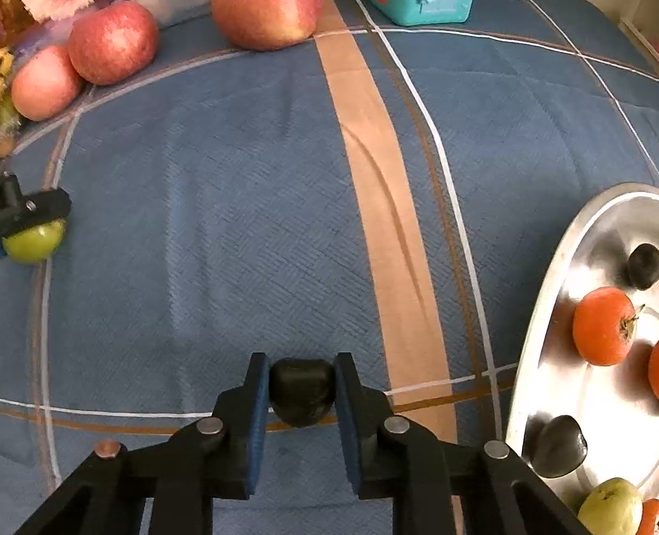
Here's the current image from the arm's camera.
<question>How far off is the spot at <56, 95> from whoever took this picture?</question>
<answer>approximately 177 millimeters</answer>
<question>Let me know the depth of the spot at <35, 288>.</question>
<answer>approximately 148 millimeters</answer>
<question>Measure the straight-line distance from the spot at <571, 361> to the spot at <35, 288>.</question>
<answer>approximately 302 millimeters</answer>
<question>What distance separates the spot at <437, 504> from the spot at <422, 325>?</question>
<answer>approximately 87 millimeters</answer>
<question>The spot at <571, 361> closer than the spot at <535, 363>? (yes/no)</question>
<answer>no</answer>
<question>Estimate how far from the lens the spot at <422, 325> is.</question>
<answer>approximately 132 millimeters</answer>
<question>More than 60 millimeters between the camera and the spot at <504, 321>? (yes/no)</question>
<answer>yes</answer>
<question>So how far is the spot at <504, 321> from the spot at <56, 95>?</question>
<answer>approximately 344 millimeters</answer>
